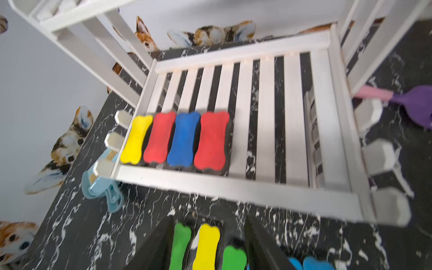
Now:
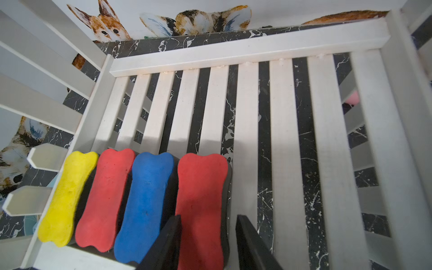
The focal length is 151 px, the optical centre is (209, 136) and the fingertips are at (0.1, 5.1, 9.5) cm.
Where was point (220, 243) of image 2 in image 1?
[224, 153]
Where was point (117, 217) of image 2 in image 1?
[167, 146]
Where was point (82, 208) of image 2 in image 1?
[146, 143]
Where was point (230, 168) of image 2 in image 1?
[232, 122]
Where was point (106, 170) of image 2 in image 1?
[159, 123]
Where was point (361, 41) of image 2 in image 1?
[315, 44]
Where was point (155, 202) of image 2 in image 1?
[189, 135]
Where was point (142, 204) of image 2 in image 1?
[182, 137]
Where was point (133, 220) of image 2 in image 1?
[177, 145]
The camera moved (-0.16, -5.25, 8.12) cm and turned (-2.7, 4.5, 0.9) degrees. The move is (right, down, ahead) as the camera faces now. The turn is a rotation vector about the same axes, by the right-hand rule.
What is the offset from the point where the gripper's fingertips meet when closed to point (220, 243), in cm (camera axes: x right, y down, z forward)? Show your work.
In image 1: (224, 153)
Lens distortion: small
With the camera's turn undone = (224, 153) rotated by (2.7, -4.5, -0.9) degrees = (212, 146)
Parallax in y = 146 − 243 = -97 px
Pixels from centre = 146 − 136 = 10 px
Depth = (focal length × move down − pixels from centre × move ahead) / parallax = (151 × (-5.25) − 10 × 8.12) / (-97) = (-792.75 − 81.2) / (-97) = -873.95 / (-97) = 9.0 cm
Right of the camera ≈ 0.7 cm
Down from the camera ≈ 5.9 cm
From the fingertips = (right, down, depth) − fingertips = (0.7, 5.9, 9.0) − (0.1, 5.1, 9.5) = (0.6, 0.8, -0.5) cm
Between the fingers? yes
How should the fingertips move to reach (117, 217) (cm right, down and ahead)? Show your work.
In image 1: (167, 146)
Lens distortion: small
With the camera's turn undone = (167, 146) rotated by (2.7, -4.5, -0.9) degrees = (154, 140)
Parallax in y = 140 − 217 = -77 px
Pixels from centre = 140 − 136 = 4 px
Depth = (focal length × move down − pixels from centre × move ahead) / parallax = (151 × (-5.25) − 4 × 8.12) / (-77) = (-792.75 − 32.48) / (-77) = -825.23 / (-77) = 10.7 cm
Right of the camera ≈ -6.5 cm
Down from the camera ≈ 5.3 cm
From the fingertips = (right, down, depth) − fingertips = (-6.5, 5.3, 10.7) − (0.1, 5.1, 9.5) = (-6.6, 0.2, 1.2) cm
Between the fingers? no
